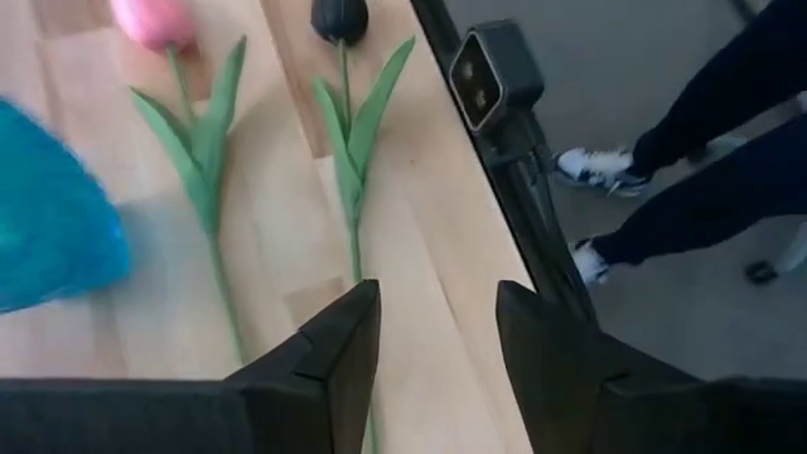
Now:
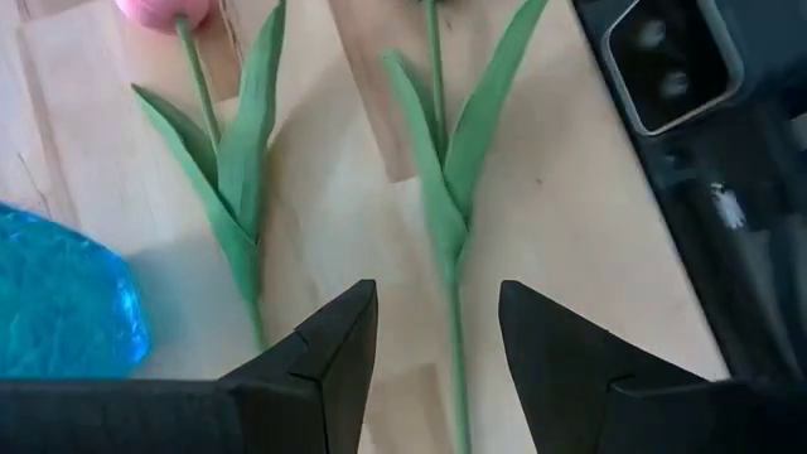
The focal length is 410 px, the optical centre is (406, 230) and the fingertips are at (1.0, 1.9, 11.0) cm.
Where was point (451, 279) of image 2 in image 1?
[352, 219]
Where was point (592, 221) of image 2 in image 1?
[446, 185]
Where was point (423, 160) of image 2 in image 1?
[336, 145]
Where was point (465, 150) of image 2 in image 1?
[362, 136]
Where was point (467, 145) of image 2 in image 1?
[363, 133]
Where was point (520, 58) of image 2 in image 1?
[396, 81]
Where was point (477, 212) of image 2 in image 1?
[370, 177]
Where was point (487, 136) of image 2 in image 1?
[376, 128]
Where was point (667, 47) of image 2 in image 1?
[477, 78]
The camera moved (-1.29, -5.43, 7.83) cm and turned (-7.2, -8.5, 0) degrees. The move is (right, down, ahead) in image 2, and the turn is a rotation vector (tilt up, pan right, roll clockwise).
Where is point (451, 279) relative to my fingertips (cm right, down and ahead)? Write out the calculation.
In image 1: (352, 219)
Lens distortion: small
Corrected for the turn = (352, 219) rotated by (7.2, 8.5, 0) degrees = (413, 167)
Parallax in y = 167 - 279 = -112 px
Pixels from centre = 167 - 230 = -63 px
Depth = (focal length · move down - pixels from centre · move ahead) / parallax = (410 · (-5.43) - (-63) · 7.83) / (-112) = (-2226.3 - (-493.29)) / (-112) = -1733.01 / (-112) = 15.5 cm
Right of the camera = (x - centre x) · depth / focal length = (451 - 406) · 15.5 / 410 = 1.7 cm
Down from the camera = (y - centre y) · depth / focal length = (279 - 230) · 15.5 / 410 = 1.9 cm
From the fingertips = (right, down, depth) - fingertips = (1.7, 1.9, 15.5) - (1.0, 1.9, 11.0) = (0.7, 0.0, 4.5) cm
Would the fingertips close on that exact spot? no
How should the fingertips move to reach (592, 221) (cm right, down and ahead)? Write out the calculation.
In image 1: (446, 185)
Lens distortion: small
Corrected for the turn = (446, 185) rotated by (7.2, 8.5, 0) degrees = (510, 130)
Parallax in y = 130 - 221 = -91 px
Pixels from centre = 130 - 230 = -100 px
Depth = (focal length · move down - pixels from centre · move ahead) / parallax = (410 · (-5.43) - (-100) · 7.83) / (-91) = (-2226.3 - (-783)) / (-91) = -1443.3 / (-91) = 15.9 cm
Right of the camera = (x - centre x) · depth / focal length = (592 - 406) · 15.9 / 410 = 7.2 cm
Down from the camera = (y - centre y) · depth / focal length = (221 - 230) · 15.9 / 410 = -0.3 cm
From the fingertips = (right, down, depth) - fingertips = (7.2, -0.3, 15.9) - (1.0, 1.9, 11.0) = (6.2, -2.2, 4.9) cm
Would the fingertips close on that exact spot? no
